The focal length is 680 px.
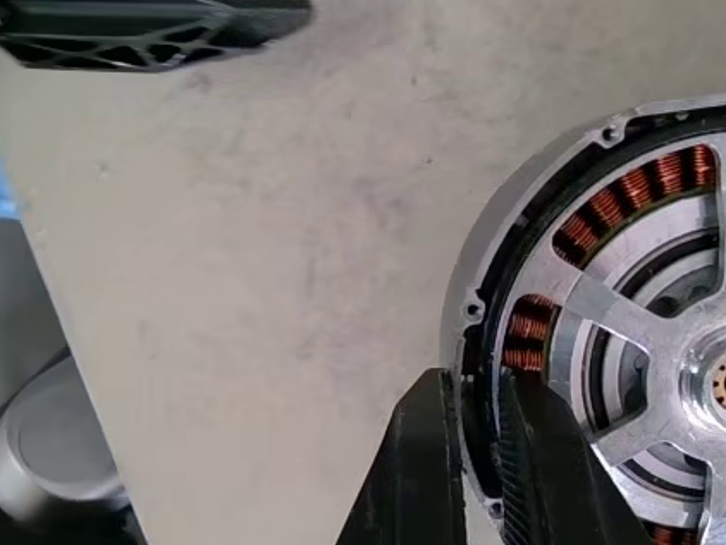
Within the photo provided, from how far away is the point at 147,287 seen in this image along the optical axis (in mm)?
213

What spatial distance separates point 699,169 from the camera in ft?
0.31

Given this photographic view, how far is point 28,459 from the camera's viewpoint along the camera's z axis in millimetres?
255

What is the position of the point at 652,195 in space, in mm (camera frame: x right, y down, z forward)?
(42, -11, 95)

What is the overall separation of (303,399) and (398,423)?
11.4 cm

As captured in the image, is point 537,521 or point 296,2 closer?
point 537,521

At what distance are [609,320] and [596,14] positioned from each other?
0.344 ft

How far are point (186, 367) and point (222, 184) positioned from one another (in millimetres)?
56

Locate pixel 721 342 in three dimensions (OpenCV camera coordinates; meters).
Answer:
(0.050, 0.010, 0.091)

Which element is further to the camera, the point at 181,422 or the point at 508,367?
the point at 181,422

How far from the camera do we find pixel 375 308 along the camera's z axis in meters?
0.19

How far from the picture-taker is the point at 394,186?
18.7 centimetres

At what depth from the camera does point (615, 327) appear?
0.09m

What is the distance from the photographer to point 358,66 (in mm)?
194

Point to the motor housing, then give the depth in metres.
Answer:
[714, 380], 0.091 metres

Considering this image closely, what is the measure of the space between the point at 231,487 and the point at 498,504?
4.52 inches

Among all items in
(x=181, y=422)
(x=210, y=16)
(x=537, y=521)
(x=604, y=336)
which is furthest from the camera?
(x=181, y=422)

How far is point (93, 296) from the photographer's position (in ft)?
0.73
